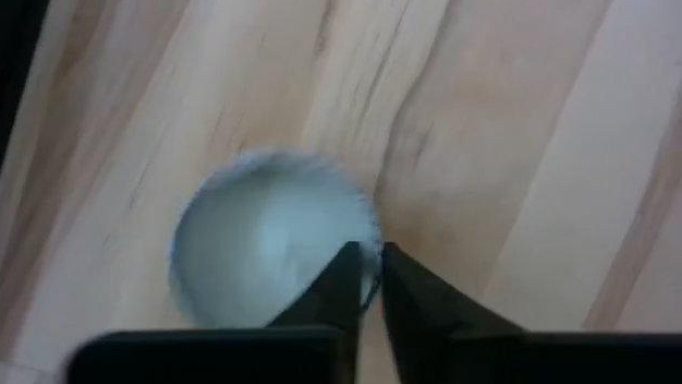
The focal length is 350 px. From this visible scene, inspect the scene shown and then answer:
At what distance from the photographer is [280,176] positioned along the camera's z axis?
11.0 cm

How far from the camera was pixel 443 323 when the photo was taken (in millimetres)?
61

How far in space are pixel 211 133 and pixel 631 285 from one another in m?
0.166

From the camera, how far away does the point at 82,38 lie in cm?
11.8

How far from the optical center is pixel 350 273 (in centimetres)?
8.4

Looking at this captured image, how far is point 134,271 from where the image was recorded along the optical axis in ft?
0.420

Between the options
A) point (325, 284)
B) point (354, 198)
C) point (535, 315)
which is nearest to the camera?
point (325, 284)

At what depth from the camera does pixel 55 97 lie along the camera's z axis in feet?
0.395

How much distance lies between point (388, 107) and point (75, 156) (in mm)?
111

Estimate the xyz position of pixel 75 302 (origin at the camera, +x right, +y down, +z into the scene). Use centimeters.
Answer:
(-9.8, 4.1, 12.9)

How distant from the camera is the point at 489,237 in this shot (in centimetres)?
12.9

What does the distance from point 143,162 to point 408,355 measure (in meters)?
0.107

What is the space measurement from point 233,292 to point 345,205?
45 mm

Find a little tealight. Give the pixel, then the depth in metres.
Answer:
(269, 234), 0.113 metres

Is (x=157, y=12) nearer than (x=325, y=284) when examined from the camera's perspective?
No

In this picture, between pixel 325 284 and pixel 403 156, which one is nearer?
pixel 325 284

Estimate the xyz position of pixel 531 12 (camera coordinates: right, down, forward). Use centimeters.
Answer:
(6.5, -6.1, 12.1)

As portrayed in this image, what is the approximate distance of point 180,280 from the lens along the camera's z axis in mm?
108
